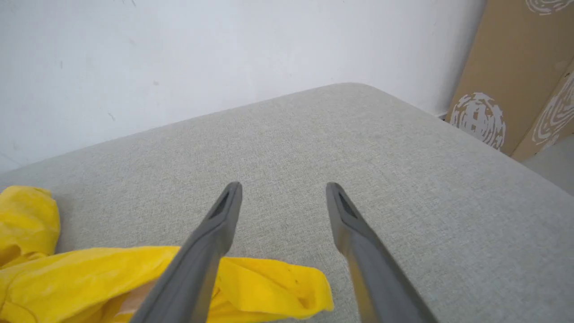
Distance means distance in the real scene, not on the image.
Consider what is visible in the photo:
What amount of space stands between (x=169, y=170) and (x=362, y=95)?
338mm

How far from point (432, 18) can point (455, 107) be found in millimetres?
335

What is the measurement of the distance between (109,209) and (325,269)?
0.23 metres

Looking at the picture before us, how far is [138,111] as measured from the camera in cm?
50.6

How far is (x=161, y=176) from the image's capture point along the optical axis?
0.841 feet

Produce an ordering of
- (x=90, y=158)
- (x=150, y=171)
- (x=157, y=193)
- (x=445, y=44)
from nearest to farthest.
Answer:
(x=157, y=193), (x=150, y=171), (x=90, y=158), (x=445, y=44)

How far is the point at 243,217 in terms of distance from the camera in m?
0.20

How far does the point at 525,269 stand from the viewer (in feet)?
0.48

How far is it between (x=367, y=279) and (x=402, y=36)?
0.72 m

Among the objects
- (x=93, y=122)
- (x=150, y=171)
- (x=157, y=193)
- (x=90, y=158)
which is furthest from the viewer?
(x=93, y=122)

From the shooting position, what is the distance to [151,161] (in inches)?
11.31

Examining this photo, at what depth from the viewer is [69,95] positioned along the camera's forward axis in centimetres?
44.6

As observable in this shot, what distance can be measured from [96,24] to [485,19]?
95.4cm

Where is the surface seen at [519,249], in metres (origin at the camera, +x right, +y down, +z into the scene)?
(0.177, 0.055, 0.158)

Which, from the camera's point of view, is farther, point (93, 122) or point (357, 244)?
point (93, 122)

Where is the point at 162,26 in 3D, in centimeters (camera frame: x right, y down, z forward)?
(-25.0, -30.2, 42.8)

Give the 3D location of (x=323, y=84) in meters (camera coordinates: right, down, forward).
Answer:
(0.097, -0.253, 0.597)

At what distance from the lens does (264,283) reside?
5.48 inches

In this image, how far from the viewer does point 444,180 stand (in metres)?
0.21

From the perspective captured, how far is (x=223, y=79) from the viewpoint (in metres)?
0.52

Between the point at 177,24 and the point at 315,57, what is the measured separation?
1.025 ft

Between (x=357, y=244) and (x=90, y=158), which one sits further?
(x=90, y=158)

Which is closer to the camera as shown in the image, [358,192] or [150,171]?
[358,192]
